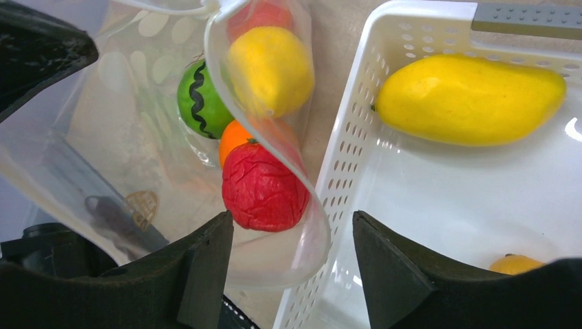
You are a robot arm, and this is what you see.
If a robot asked for the leftmost of the long yellow fruit @ (459,99) and the green striped fruit @ (204,113) picked the long yellow fruit @ (459,99), did it make a mistake? -> yes
Hand placement for shoving the green striped fruit @ (204,113) away from the gripper: left or right side of it, from the camera's view? -> right
If the robot's leftward approach in the camera view was meant to end in line with the long yellow fruit @ (459,99), which error did it make, overshot or stopped short? -> overshot
Would the part of the white tray @ (482,202) be in the half of this photo touching the neighbouring image if the neighbour went on the left? -> no
